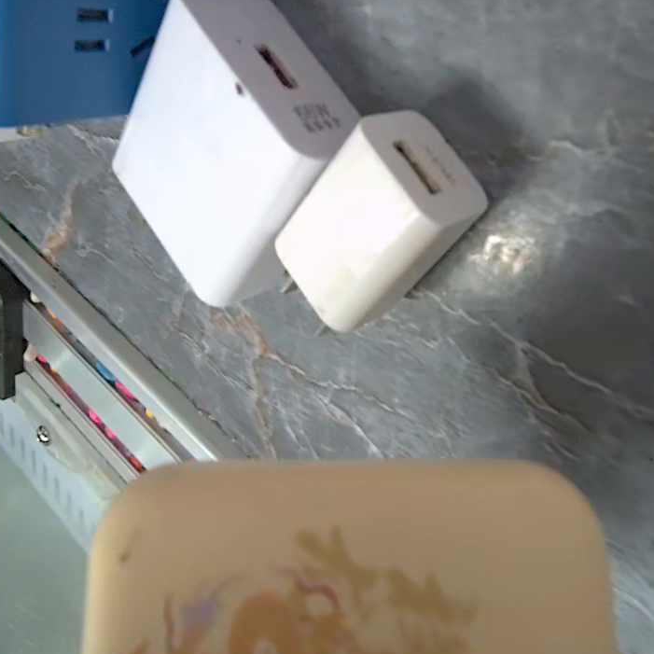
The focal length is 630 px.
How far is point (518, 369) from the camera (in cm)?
13.4
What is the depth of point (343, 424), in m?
0.173
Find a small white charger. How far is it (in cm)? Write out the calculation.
Pixel: (395, 201)
Endpoints: (300, 289), (447, 142)
Apparent span = √((447 − 300)² + (289 − 142)²) = 208 px
Physical span ≈ 4.0 cm
Distance from the camera = focal length × physical span ÷ apparent span = 630 × 4.0 ÷ 208 = 12.1 cm
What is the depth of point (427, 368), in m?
0.149
